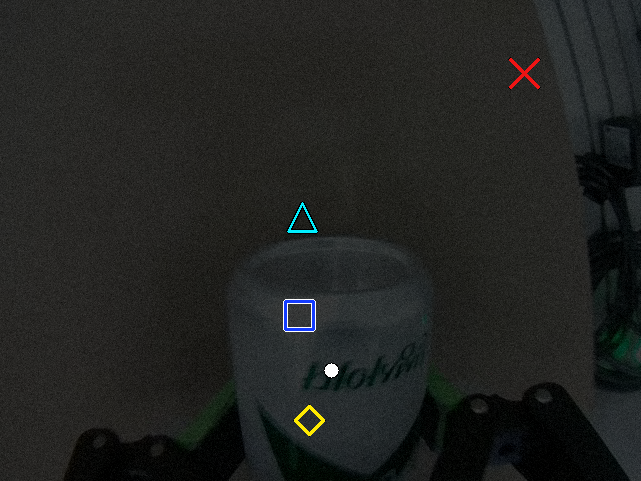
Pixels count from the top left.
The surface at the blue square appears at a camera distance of 8.5 centimetres.
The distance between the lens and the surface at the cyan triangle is 12.9 centimetres.
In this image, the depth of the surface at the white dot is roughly 8.6 centimetres.
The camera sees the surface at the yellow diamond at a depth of 8.8 centimetres.
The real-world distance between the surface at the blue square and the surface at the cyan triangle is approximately 4.9 centimetres.
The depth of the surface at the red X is 12.8 centimetres.
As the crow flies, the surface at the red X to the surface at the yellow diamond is 12.3 centimetres.
